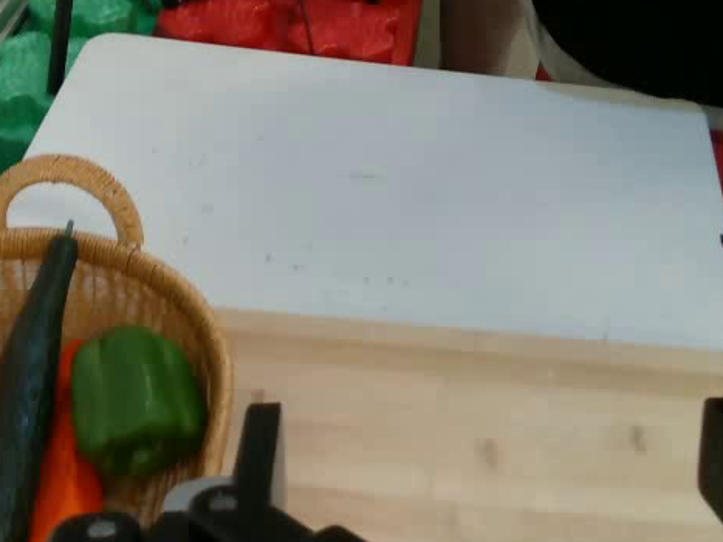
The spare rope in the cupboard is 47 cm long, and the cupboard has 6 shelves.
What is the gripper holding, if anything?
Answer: Nothing
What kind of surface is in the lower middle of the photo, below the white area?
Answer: A light wooden surface
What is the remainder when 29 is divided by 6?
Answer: The remainder is 5.
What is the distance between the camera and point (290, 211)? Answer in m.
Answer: 0.738 m
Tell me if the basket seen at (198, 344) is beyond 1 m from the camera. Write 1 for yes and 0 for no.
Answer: 0
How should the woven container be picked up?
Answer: Lift it gently by its handle
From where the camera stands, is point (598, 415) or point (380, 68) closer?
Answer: point (598, 415)
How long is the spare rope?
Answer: 47 cm
